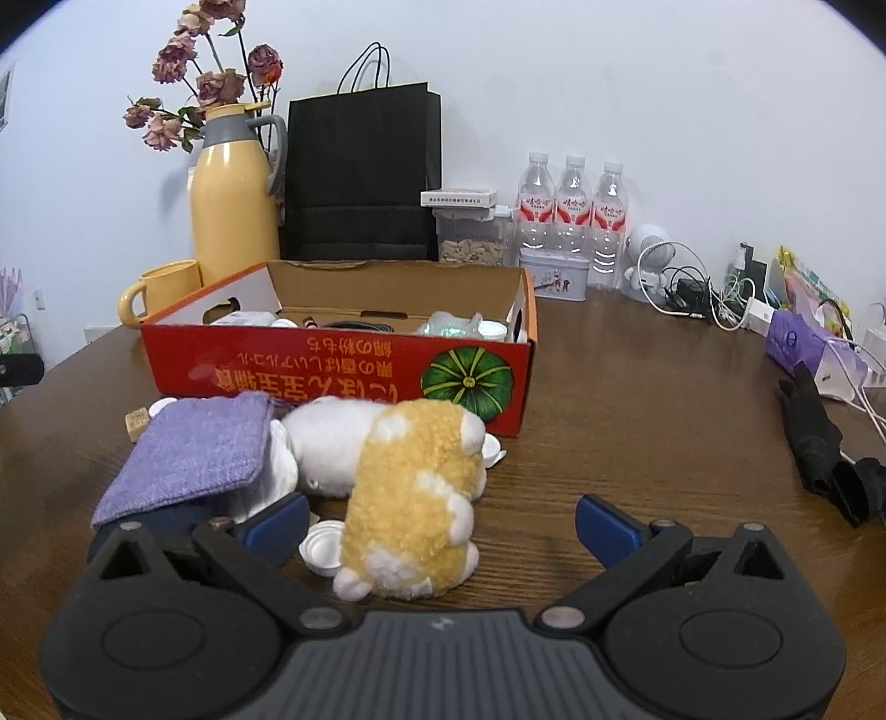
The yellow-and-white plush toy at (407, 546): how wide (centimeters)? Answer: 4.9
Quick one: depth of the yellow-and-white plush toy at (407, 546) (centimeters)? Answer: 14.2
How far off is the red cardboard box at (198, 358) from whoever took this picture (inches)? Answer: 11.2
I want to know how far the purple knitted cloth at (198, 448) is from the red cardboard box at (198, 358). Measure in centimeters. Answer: 14.7
